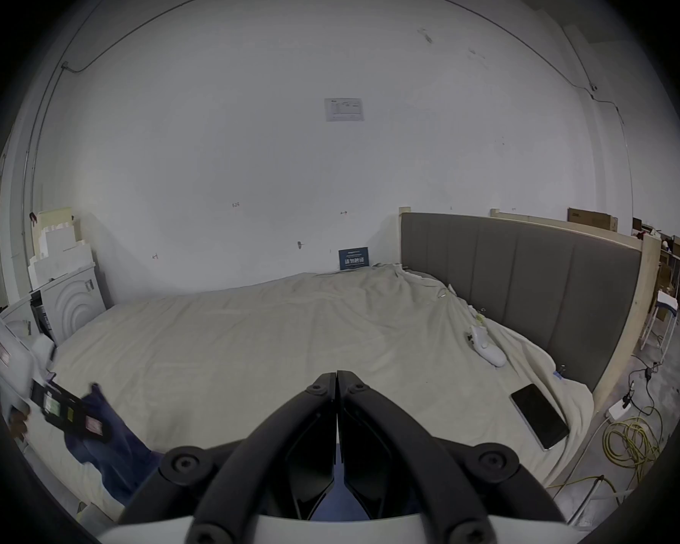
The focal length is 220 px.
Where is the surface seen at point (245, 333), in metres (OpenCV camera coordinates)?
(-0.302, 0.193, 0.631)

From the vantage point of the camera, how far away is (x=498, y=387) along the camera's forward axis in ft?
1.05

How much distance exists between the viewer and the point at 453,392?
1.128 feet

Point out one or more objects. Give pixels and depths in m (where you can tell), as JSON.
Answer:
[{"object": "grey headboard", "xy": [528, 285], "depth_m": 0.382}, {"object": "dark phone", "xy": [539, 421]}]

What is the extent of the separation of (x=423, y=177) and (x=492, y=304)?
0.98 meters

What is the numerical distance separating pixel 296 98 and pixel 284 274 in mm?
1054

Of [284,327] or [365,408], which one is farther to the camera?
[284,327]

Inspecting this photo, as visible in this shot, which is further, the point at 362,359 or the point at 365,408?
the point at 362,359

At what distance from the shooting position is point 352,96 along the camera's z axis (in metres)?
1.02

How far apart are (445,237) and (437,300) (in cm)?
24.5

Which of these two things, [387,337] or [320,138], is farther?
[320,138]

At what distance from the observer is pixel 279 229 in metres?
1.17

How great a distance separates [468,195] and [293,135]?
3.925 ft

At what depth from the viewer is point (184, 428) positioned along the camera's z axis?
28.2cm

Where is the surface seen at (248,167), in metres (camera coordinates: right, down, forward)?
(-0.508, -0.587, 1.050)

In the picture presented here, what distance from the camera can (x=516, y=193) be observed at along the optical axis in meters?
1.34

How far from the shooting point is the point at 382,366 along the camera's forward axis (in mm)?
450

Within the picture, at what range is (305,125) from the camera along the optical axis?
1034mm
